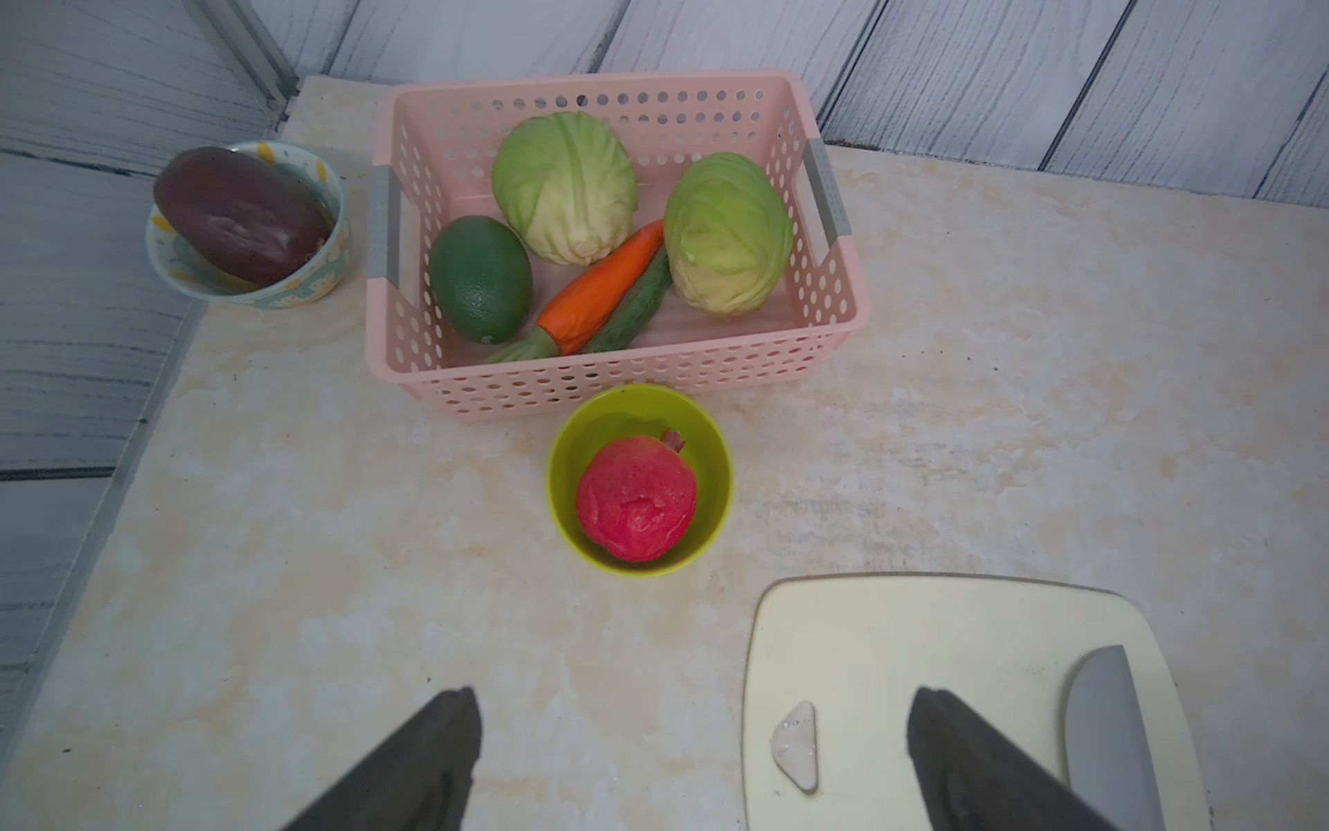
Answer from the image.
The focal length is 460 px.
Tell me if the lime-green bowl @ column 630, row 410 would slide into a 30cm opening without touching the sides. -> Yes
What's the depth of the lime-green bowl @ column 630, row 410 in this frame? -> Looks like 30.3cm.
What depth does the camera see the carrot @ column 579, row 309 at? -> 32.3cm or so.
